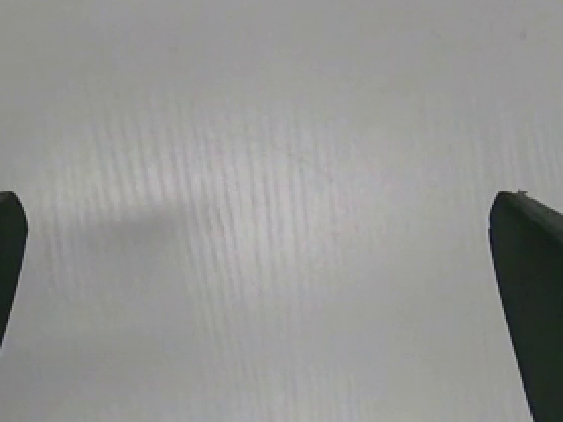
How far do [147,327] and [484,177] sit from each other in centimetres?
13.6

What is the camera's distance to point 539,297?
128mm

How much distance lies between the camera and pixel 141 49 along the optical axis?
0.258 metres

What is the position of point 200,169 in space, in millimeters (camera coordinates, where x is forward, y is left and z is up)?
(265, 27, 14)

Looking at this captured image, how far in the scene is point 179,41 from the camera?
0.861ft

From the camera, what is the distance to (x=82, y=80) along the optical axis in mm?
252

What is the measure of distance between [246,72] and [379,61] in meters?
0.051

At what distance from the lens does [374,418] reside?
28.7 centimetres

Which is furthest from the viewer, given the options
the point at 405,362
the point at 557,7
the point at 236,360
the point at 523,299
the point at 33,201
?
the point at 557,7

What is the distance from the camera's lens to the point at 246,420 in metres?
0.272

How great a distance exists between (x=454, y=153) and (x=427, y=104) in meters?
0.021

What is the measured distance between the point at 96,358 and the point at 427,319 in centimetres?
11.8

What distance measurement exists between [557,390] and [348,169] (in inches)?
6.62

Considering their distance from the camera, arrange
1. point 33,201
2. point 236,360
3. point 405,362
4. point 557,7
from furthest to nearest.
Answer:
point 557,7 > point 405,362 > point 236,360 > point 33,201

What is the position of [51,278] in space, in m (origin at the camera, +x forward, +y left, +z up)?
(0.249, 0.071, -0.021)

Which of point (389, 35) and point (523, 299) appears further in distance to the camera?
point (389, 35)

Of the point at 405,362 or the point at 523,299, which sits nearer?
the point at 523,299

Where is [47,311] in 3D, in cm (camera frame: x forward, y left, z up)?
(24.9, 7.2, -3.1)

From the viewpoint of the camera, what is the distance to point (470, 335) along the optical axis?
0.300 m

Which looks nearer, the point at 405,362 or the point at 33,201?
the point at 33,201

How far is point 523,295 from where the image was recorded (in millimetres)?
136

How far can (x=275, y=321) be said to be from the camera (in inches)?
10.81

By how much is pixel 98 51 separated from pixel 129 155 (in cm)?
3.5
